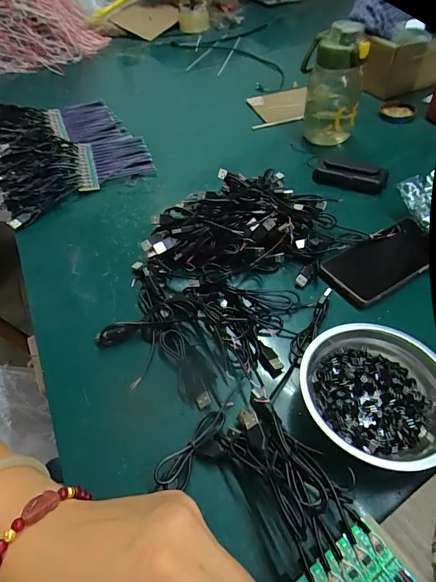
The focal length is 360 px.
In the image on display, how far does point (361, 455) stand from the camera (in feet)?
0.863

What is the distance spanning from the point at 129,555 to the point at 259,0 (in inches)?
53.25

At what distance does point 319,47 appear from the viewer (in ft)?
1.769

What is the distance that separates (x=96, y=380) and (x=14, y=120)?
23.55 inches

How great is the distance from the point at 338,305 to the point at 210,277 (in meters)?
0.148

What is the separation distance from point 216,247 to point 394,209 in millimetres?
277

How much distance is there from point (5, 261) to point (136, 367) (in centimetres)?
119.4

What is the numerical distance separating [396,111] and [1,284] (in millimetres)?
1352

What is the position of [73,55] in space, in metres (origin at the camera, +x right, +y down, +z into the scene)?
(-0.391, -0.635, 0.963)

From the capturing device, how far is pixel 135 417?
0.327 m

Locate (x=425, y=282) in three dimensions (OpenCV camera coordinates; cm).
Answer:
(24.8, -1.0, 42.6)

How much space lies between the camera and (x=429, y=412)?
309mm

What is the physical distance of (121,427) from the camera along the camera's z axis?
32.1cm

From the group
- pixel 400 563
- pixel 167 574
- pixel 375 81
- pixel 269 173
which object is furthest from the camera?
pixel 375 81

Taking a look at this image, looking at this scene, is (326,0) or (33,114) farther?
(326,0)

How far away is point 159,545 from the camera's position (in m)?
0.146

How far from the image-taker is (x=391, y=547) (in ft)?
0.761

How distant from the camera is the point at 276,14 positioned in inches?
42.90

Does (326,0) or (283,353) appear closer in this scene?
(283,353)

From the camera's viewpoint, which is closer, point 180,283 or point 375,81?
point 180,283

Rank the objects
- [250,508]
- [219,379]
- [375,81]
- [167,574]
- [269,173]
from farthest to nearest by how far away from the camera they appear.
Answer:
[375,81], [269,173], [219,379], [250,508], [167,574]

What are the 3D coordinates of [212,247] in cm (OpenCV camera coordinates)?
(-0.6, -5.4, 44.1)

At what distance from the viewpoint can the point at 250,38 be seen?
99.9 cm
